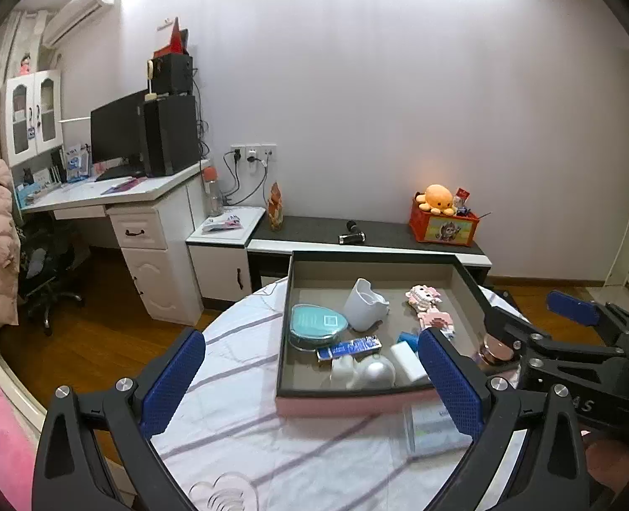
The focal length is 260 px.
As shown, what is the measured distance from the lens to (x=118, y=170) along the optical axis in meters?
1.123

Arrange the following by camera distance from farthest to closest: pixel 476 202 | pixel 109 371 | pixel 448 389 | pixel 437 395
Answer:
pixel 476 202
pixel 109 371
pixel 437 395
pixel 448 389

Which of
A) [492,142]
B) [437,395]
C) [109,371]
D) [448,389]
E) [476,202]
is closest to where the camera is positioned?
[448,389]

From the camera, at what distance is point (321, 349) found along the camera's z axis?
0.288 m

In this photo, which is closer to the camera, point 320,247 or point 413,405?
point 413,405

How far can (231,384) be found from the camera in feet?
0.836

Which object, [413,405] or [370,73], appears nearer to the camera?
[413,405]

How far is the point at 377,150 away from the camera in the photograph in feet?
3.933

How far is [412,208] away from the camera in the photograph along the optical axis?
1.299 meters

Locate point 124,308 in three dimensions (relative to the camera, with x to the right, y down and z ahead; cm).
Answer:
(-116.6, 32.7, 125.0)

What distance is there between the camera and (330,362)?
0.927ft

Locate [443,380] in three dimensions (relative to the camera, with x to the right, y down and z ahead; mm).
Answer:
(50, 48, 82)

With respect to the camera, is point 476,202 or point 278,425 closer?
point 278,425

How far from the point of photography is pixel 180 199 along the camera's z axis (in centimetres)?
101.9

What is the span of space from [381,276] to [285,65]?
114.5 cm

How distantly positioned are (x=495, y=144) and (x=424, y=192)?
54.4 cm

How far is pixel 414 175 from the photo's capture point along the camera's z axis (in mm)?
1246

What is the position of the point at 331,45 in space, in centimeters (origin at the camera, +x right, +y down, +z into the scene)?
(8.6, -100.1, 93.1)

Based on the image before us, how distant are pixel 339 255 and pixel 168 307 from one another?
1.107 m

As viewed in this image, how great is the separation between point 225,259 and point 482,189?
144.3cm

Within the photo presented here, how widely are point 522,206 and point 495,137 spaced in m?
0.511

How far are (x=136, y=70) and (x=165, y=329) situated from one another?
154.4 centimetres

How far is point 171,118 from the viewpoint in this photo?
35.02 inches
